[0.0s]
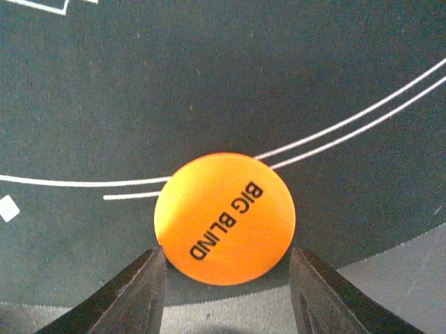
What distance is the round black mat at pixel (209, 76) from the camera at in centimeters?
8.7

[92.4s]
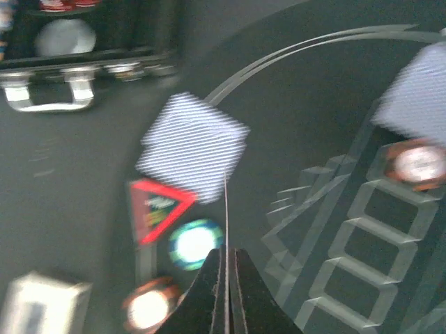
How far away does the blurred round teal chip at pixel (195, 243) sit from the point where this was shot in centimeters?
23.9

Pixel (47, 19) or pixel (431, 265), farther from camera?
pixel (47, 19)

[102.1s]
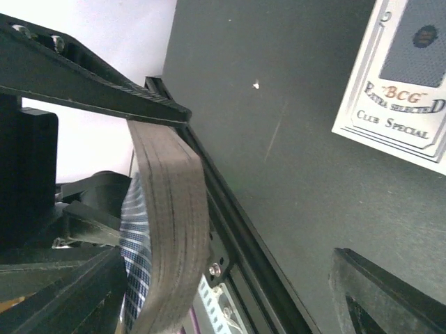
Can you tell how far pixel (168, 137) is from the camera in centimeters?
9.2

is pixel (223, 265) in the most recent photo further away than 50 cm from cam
No.

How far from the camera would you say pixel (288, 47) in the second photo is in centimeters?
27.0

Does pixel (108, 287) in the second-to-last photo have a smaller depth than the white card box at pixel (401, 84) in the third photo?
No.

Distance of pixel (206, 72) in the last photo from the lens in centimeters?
34.0

